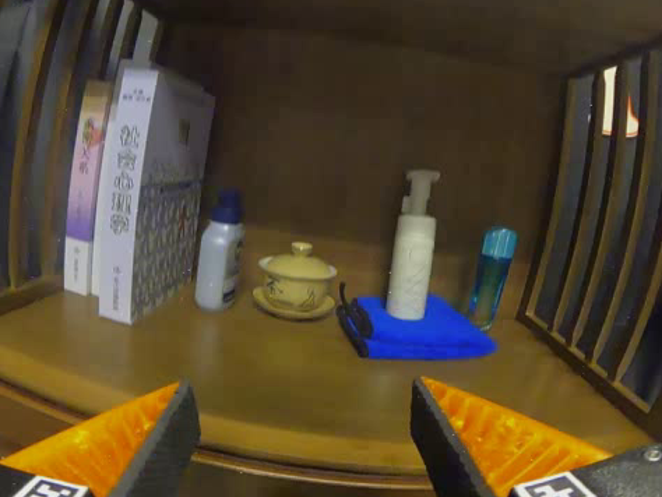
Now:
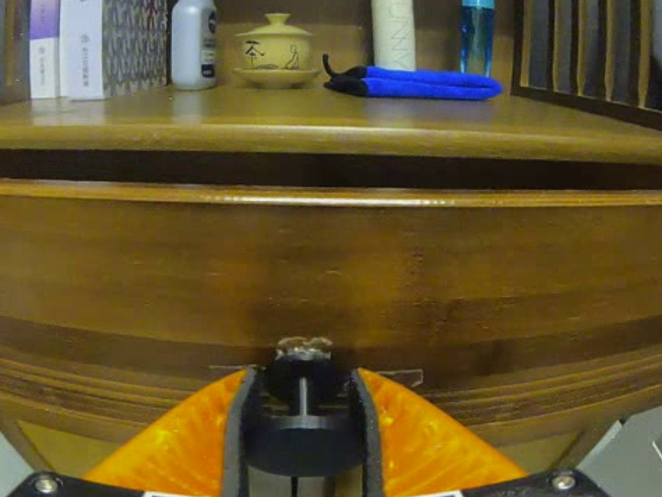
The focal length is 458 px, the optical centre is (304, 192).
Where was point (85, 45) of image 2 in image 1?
[117, 275]
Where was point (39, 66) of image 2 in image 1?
[74, 264]
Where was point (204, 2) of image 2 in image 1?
[233, 232]
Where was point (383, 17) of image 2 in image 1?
[403, 259]
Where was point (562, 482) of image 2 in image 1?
on the gripper
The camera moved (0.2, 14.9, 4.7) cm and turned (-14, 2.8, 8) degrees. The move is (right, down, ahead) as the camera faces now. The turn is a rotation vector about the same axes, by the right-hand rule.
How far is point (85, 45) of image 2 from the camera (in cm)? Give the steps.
In image 1: (117, 275)
Lens distortion: too large to triangulate
Depth: about 31.6 cm
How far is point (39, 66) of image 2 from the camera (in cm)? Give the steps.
In image 1: (74, 264)
Lens distortion: too large to triangulate
Depth: about 35.7 cm
